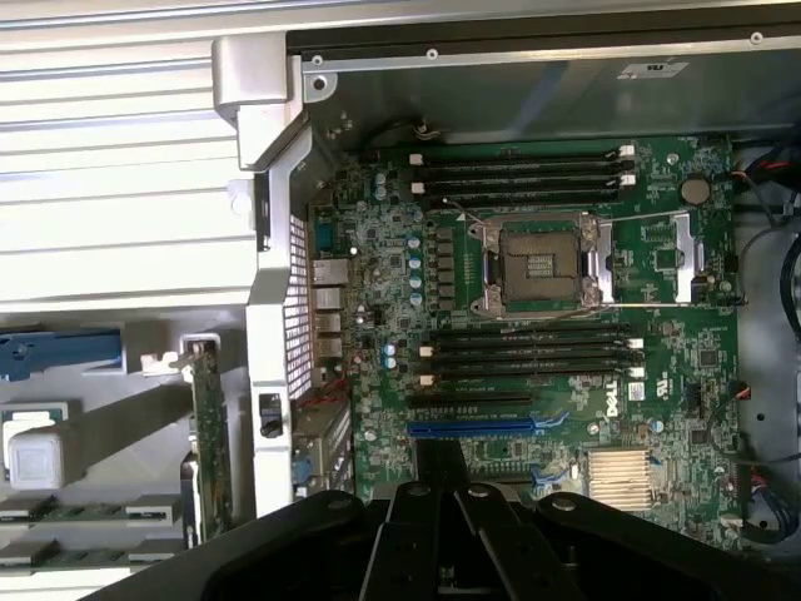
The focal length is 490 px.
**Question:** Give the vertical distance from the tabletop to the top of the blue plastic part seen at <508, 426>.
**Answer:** 1.7 centimeters

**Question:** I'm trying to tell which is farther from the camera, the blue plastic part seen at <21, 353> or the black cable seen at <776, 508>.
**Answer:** the black cable

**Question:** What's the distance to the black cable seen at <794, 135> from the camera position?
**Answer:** 34.6 centimeters

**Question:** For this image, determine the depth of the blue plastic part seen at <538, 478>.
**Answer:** 35.7 centimeters

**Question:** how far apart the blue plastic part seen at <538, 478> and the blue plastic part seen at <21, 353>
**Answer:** 33.5 centimeters

